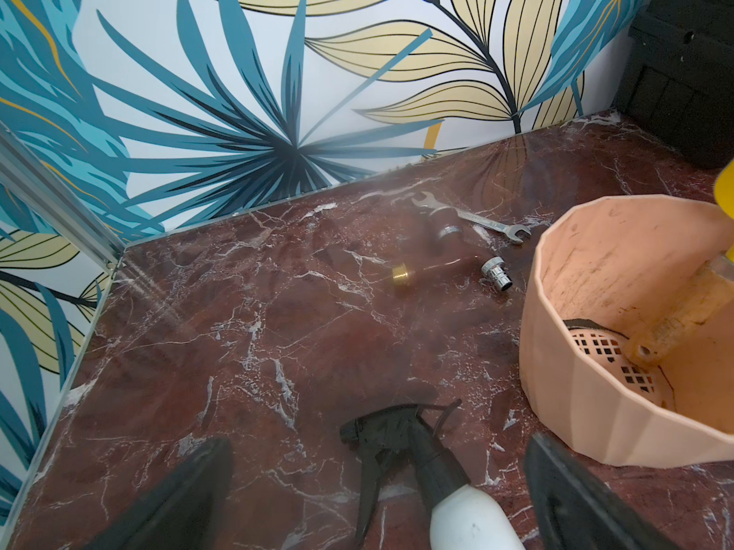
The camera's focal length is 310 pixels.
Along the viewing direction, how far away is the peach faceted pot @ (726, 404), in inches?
~7.2 inches
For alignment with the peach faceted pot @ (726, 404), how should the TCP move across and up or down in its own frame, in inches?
right by 8.3 inches and down by 2.4 inches
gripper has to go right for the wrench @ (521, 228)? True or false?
true
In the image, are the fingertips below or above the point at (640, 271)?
below
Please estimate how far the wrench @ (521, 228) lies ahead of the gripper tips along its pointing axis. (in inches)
~10.6 inches
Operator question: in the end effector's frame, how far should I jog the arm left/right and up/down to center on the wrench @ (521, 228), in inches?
right by 6.5 inches and down by 1.0 inches
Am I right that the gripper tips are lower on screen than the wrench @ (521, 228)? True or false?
true
